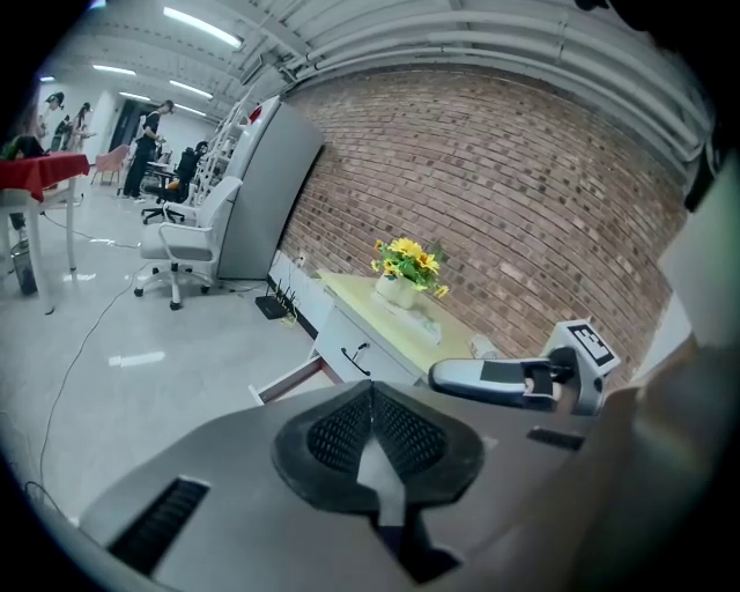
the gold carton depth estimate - no gold carton in this image
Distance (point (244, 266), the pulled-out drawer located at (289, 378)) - 1312 millimeters
